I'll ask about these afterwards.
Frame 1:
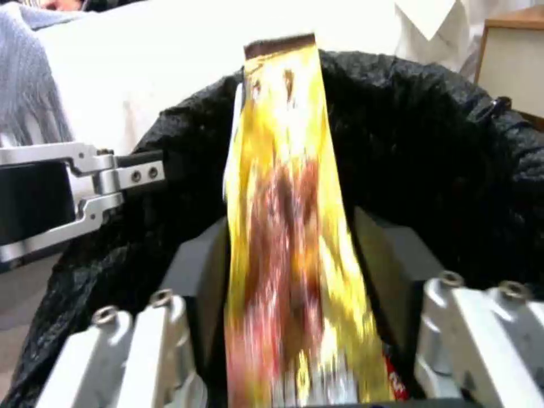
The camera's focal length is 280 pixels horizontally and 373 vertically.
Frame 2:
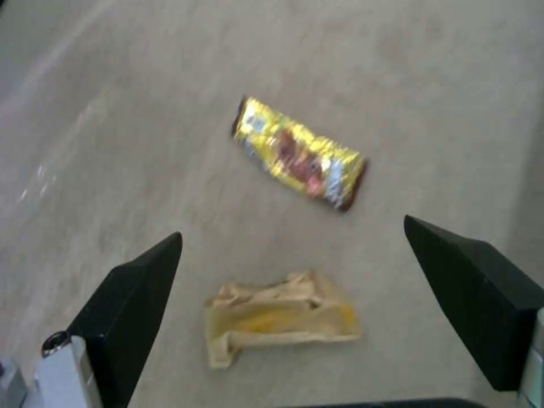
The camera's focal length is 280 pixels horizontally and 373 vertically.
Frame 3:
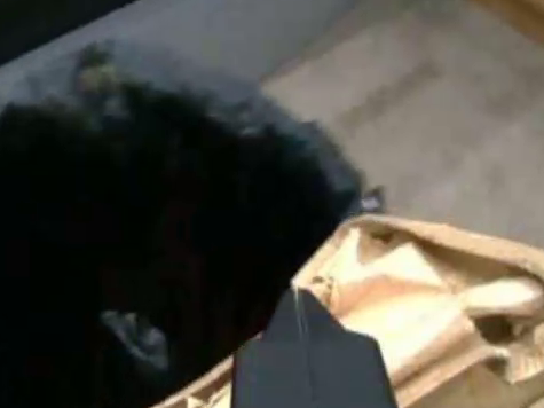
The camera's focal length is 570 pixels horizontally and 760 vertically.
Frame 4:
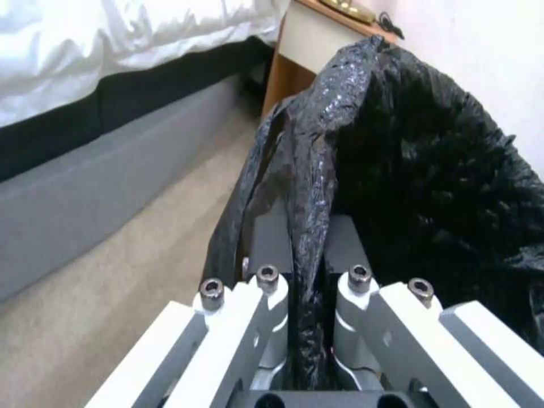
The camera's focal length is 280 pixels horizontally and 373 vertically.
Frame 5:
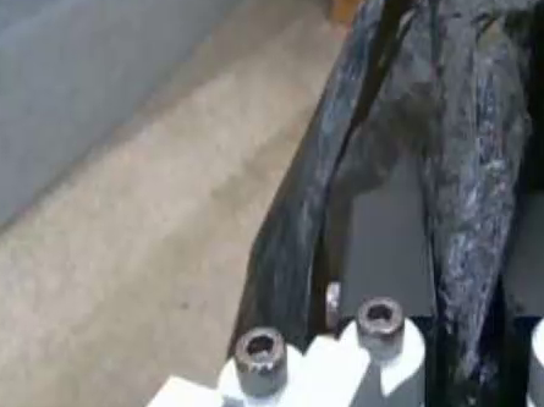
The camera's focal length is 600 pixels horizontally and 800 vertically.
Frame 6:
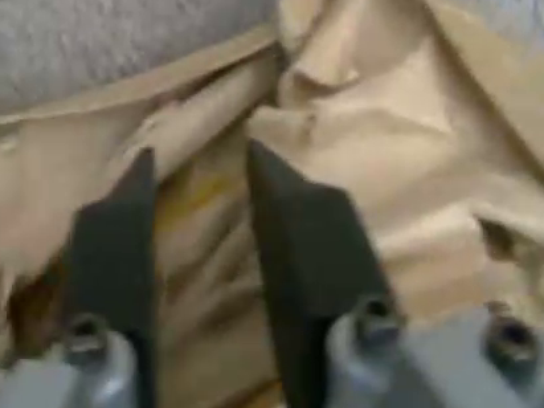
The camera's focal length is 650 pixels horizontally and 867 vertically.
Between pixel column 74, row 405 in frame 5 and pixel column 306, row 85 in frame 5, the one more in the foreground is pixel column 74, row 405 in frame 5.
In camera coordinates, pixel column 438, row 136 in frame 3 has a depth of 96.0 centimeters.
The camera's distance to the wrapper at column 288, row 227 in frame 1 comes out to 12.9 centimeters.
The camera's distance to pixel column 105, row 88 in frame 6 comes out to 14.9 centimeters.
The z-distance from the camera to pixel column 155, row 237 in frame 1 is 20.6 centimeters.
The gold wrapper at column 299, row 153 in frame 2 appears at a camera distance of 42.1 centimeters.
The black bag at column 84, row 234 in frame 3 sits 28.1 centimeters from the camera.
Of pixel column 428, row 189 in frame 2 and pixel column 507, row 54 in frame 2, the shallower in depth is pixel column 428, row 189 in frame 2.
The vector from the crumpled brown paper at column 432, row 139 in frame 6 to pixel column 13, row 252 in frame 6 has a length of 9.7 centimeters.
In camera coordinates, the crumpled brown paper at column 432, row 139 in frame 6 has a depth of 15.9 centimeters.
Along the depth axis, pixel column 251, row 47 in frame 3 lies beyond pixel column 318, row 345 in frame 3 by 85.6 centimeters.
